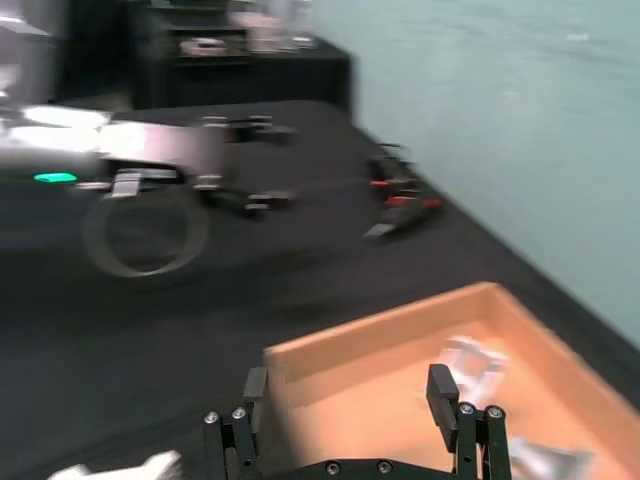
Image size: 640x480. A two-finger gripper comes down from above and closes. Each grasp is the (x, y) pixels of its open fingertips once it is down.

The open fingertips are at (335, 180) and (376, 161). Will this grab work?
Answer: No

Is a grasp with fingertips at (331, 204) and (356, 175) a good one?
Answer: No

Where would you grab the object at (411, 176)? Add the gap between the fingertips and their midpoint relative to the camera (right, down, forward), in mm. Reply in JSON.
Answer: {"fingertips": [[379, 200], [434, 186]], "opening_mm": 88, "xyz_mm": [109, -58, 485]}

